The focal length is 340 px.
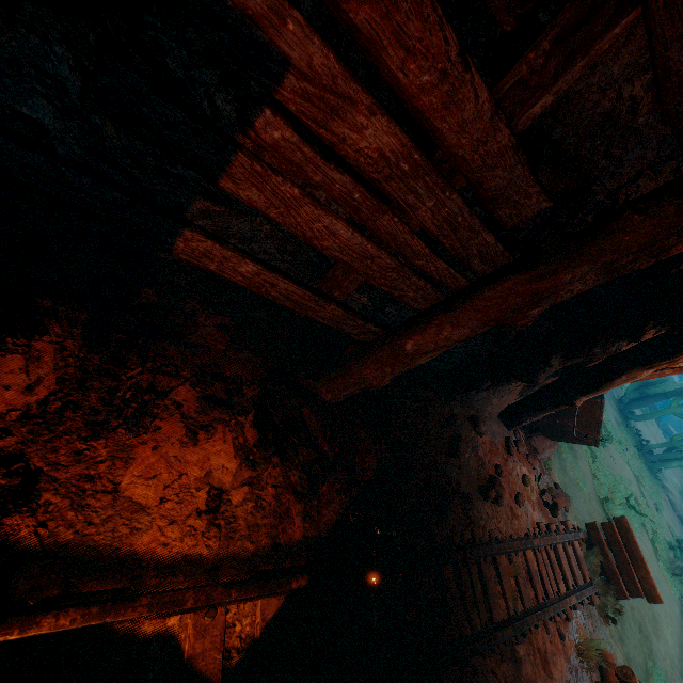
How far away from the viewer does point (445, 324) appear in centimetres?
230

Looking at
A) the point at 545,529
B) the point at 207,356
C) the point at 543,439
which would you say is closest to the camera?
the point at 207,356

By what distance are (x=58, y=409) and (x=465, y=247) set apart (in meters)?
2.43

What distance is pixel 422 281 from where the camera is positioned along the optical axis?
2223mm

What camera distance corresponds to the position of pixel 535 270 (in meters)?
1.92

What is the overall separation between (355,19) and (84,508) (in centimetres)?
240

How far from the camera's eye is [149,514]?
191 cm

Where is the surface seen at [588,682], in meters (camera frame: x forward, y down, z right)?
(4.34, 4.33, 3.14)

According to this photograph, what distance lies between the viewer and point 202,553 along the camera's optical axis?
6.51 feet

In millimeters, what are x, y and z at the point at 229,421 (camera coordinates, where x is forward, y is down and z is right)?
(2410, 561, -787)

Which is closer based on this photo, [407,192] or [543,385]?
[407,192]

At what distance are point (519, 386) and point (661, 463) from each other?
68.8 ft

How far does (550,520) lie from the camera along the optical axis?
5.78 m

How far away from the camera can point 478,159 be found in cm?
150

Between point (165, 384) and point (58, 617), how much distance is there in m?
1.20

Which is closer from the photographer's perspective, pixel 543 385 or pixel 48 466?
pixel 48 466

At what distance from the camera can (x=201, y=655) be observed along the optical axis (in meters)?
1.82

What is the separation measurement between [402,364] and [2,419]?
2353mm

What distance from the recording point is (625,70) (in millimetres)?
1656

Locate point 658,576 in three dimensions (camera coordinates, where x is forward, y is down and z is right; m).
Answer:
(10.95, 7.55, 10.18)

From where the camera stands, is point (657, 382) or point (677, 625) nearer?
point (677, 625)

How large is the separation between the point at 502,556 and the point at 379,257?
13.5ft

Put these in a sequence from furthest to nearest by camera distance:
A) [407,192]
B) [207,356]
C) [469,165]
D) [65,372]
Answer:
[207,356], [65,372], [407,192], [469,165]
